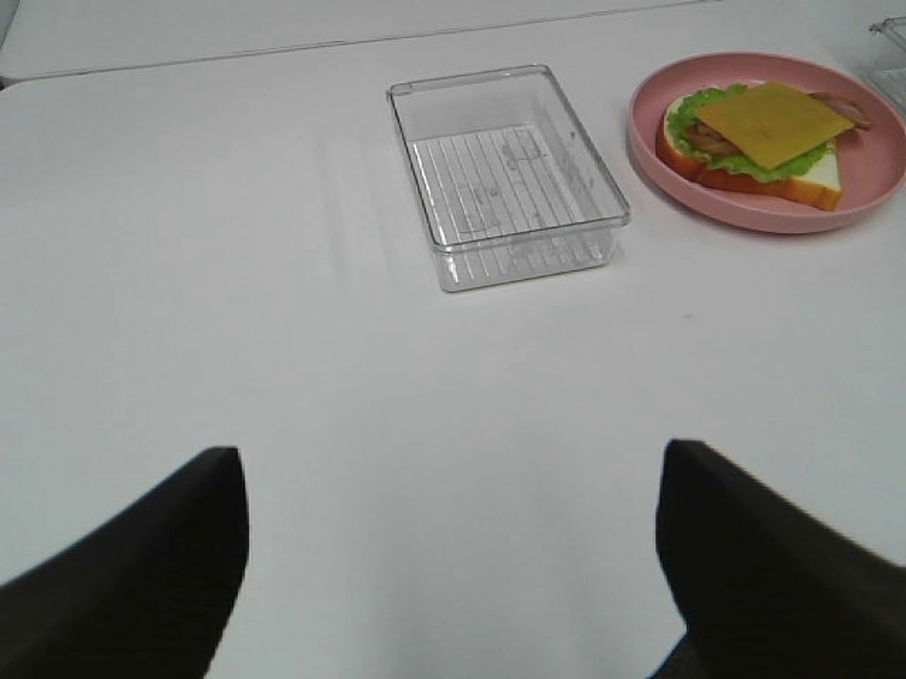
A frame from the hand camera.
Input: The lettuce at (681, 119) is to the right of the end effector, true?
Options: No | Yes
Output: Yes
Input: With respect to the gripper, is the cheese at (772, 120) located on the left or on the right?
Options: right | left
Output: right
